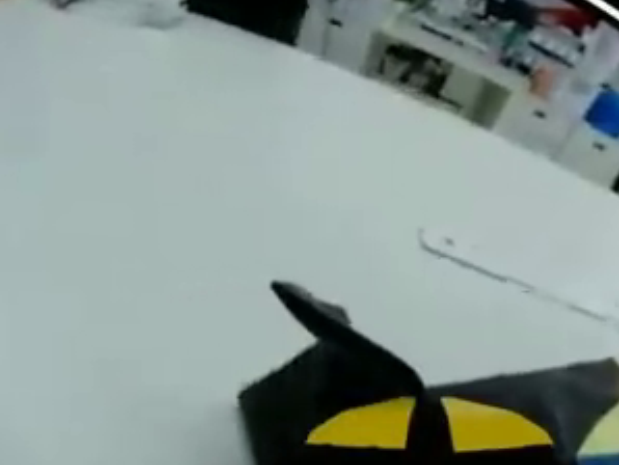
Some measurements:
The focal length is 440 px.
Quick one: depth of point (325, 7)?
Approx. 2190 mm.
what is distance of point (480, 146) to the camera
Approx. 829 mm.
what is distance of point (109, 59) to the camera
Approx. 648 mm.
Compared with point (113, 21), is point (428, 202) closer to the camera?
Yes.
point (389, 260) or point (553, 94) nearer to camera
Point (389, 260).
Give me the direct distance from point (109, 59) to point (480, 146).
Approx. 726 mm.
